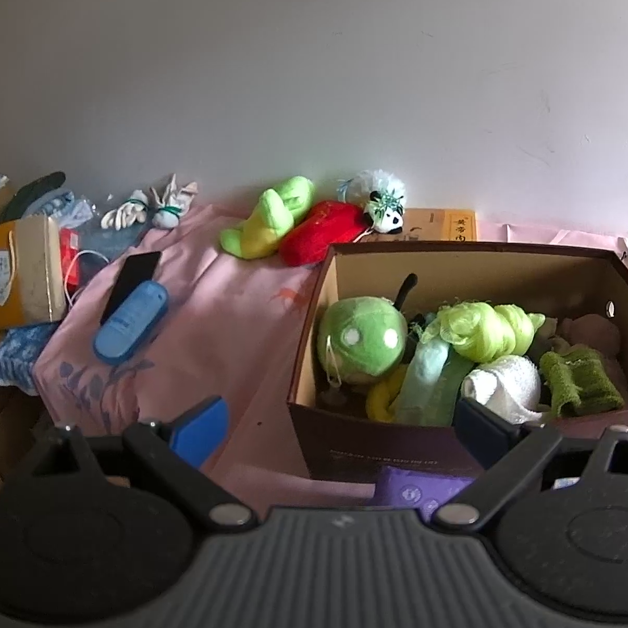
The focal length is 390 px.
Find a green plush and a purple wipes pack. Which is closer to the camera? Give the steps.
Green plush: at (282, 206), depth ≈ 58.0 cm
Purple wipes pack: at (398, 488), depth ≈ 23.5 cm
Depths: 23.5 < 58.0
Answer: purple wipes pack
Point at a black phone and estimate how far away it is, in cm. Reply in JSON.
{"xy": [138, 269], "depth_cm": 59.6}
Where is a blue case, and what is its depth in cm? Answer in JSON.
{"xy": [144, 307], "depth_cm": 50.3}
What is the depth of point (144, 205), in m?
0.760
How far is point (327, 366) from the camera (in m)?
0.319
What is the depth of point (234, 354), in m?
0.460
